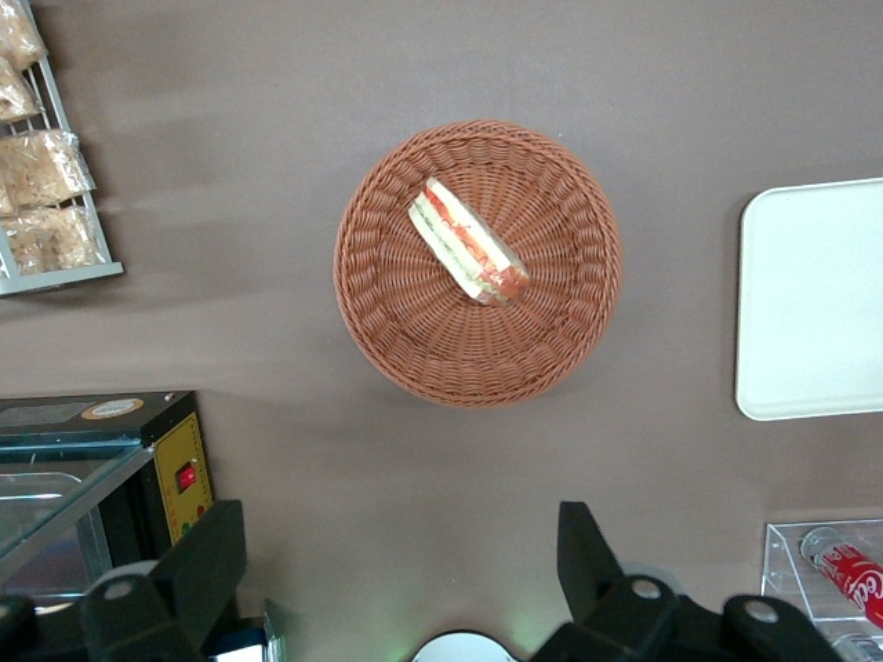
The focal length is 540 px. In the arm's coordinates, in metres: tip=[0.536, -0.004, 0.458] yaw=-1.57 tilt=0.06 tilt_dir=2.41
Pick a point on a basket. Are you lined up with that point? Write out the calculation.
Basket: pixel (455, 350)
Where the gripper would land: (448, 301)
Gap right in the picture ≈ 0.008 m
Gap up in the picture ≈ -0.057 m
Picture right, in the arm's axes = (cos(yaw), sin(yaw)) = (cos(-1.57), sin(-1.57)) = (0.001, -1.000)
Picture up, in the arm's axes = (-sin(yaw), cos(yaw)) = (1.000, 0.001)
Move = gap right * picture right + gap up * picture up = 0.008 * (0.001, -1.000) + (-0.057) * (1.000, 0.001) = (-0.057, -0.008) m
Target = tip + move = (0.536, -0.004) + (-0.057, -0.008) = (0.479, -0.012) m
Distance to move = sqrt((-0.057)^2 + (-0.008)^2) = 0.058 m
Lined up (within 0.02 m)? 0.058 >= 0.02, so no
